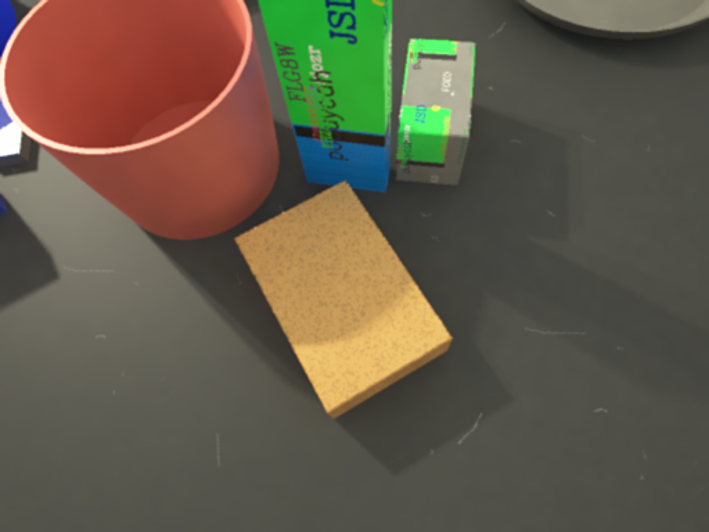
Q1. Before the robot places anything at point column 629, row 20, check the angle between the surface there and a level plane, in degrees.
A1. 0

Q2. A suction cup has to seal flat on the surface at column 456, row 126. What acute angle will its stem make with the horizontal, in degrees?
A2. 89

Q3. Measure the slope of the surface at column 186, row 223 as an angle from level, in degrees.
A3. 85

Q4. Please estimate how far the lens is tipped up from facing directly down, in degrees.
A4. 23

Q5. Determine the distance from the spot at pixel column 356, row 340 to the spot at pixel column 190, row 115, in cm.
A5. 20.0

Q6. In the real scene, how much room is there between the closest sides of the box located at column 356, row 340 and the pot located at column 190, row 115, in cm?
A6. 2.1

